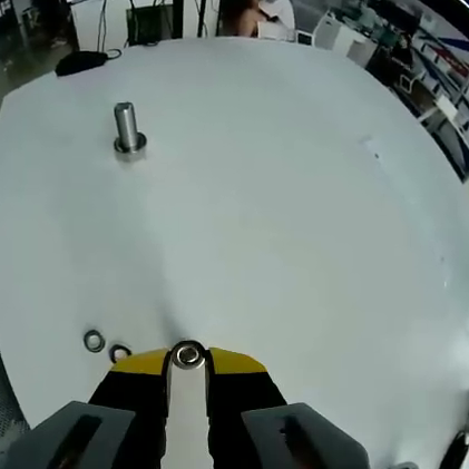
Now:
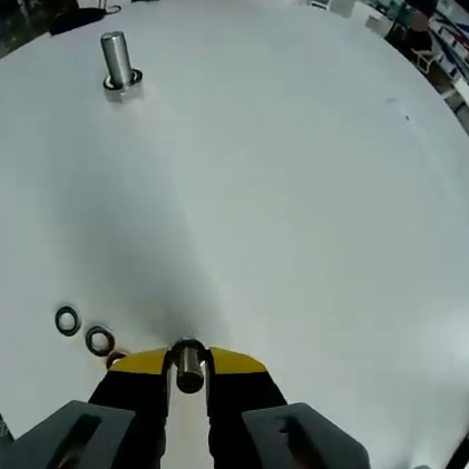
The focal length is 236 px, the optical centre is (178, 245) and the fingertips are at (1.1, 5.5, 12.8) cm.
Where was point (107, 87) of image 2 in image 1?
[117, 149]
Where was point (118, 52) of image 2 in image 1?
[128, 122]
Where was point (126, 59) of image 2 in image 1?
[134, 126]
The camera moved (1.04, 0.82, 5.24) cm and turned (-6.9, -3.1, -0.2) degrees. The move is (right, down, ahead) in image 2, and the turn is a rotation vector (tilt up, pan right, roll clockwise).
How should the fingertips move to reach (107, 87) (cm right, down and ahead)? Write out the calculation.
Same point in image 1: (117, 149)
Lens distortion: too large to triangulate
Estimated depth ≈ 16.6 cm
Right of the camera ≈ -6.2 cm
Down from the camera ≈ -13.9 cm
From the fingertips = (right, down, depth) - fingertips = (-6.2, -13.9, 16.6) - (1.1, 5.5, 12.8) = (-7.3, -19.4, 3.8) cm
If I closed now, would that point be between the fingertips? no
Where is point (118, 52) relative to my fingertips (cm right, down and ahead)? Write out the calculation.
Same point in image 1: (128, 122)
Lens distortion: too large to triangulate
Estimated depth ≈ 13.3 cm
Right of the camera ≈ -4.6 cm
Down from the camera ≈ -15.0 cm
From the fingertips = (right, down, depth) - fingertips = (-4.6, -15.0, 13.3) - (1.1, 5.5, 12.8) = (-5.7, -20.5, 0.5) cm
If I closed now, would that point be between the fingertips? no
